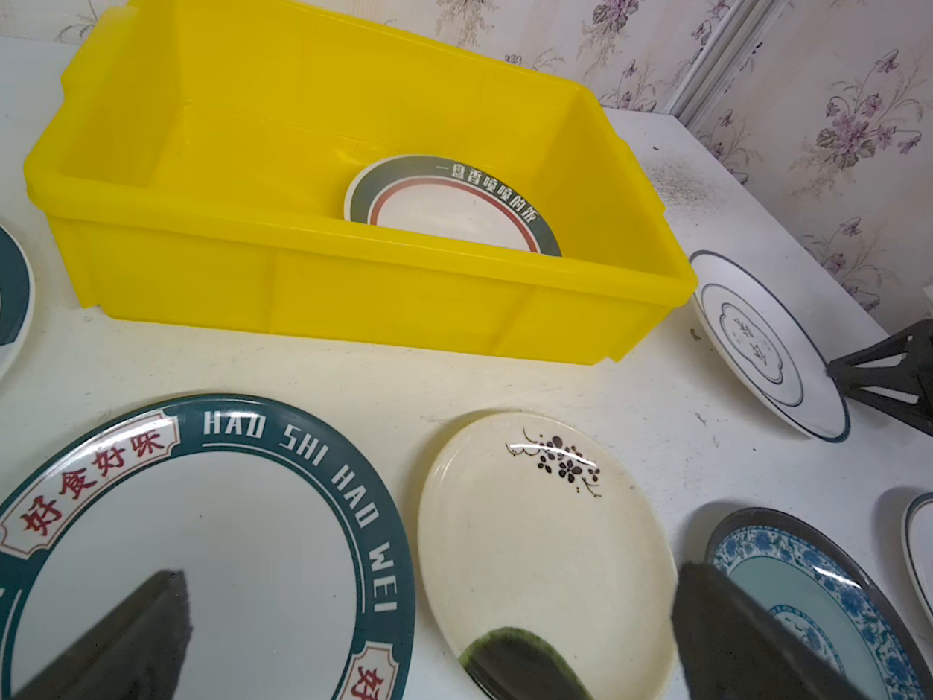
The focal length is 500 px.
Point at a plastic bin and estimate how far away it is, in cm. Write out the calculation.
Position in the image: (349, 301)
Edges: (55, 116), (690, 296)
Size in pixels = sqrt((690 - 55)**2 + (296 - 116)**2) = 660 px
Physical size ~ 35.5 cm
Depth = focal length * physical size / size in pixels = 500 * 35.5 / 660 = 26.9 cm
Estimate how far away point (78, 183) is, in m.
0.217
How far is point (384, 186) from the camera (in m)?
0.398
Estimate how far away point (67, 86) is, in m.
0.254
